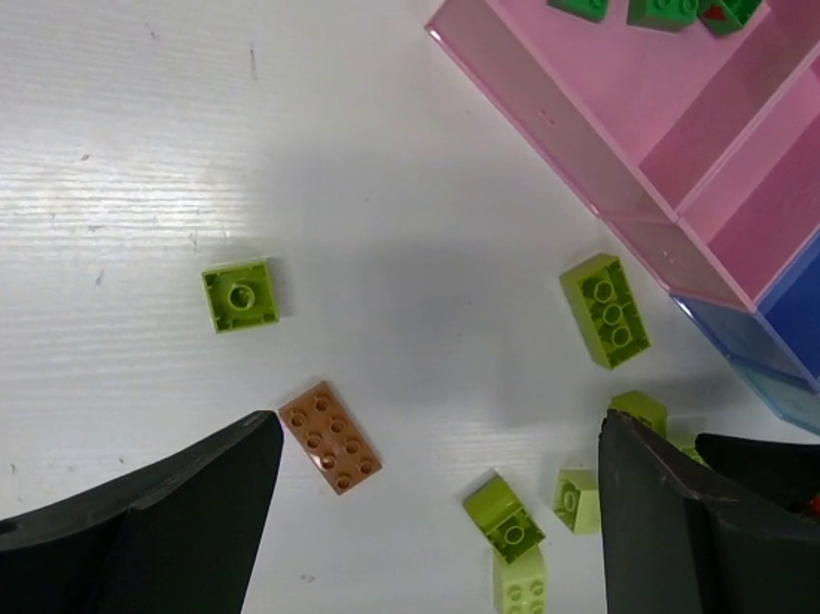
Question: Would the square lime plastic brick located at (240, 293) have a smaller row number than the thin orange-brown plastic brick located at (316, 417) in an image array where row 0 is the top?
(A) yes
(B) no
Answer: (A)

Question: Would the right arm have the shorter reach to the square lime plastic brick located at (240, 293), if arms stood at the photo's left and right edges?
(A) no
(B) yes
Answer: (A)

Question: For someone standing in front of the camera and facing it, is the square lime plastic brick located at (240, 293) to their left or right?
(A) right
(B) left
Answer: (A)

